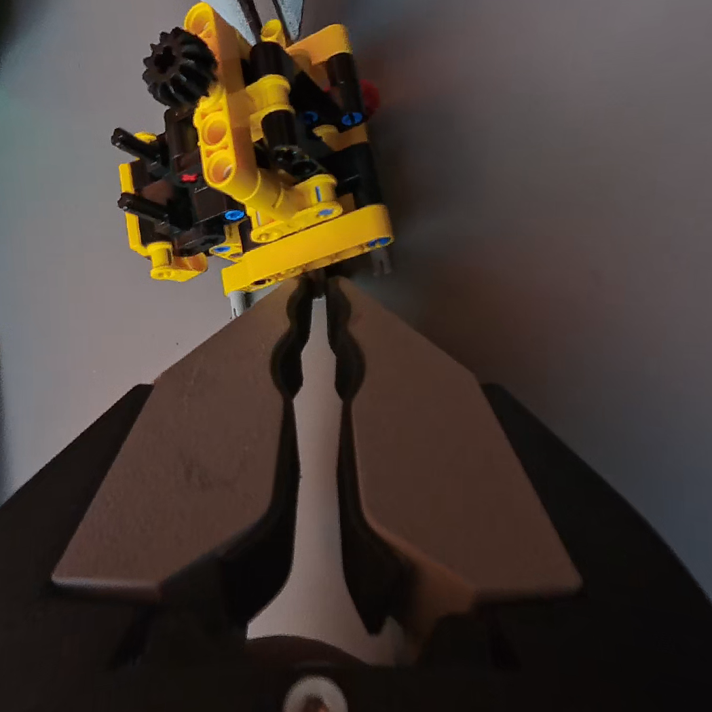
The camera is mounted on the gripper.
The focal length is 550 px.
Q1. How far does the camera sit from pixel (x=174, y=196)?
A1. 13.2 cm

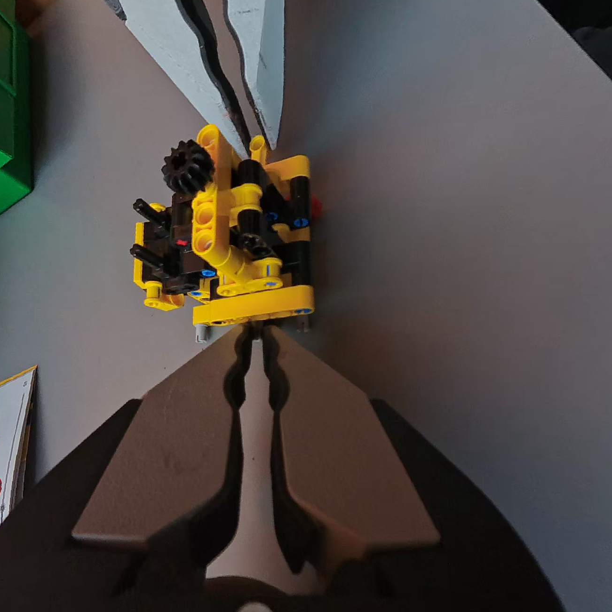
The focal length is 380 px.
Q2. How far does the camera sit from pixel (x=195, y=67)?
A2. 15.6 cm

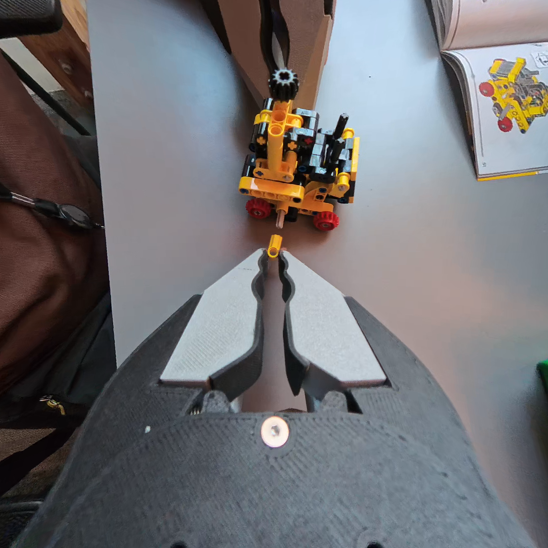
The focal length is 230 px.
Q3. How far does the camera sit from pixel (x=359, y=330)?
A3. 8.0 cm

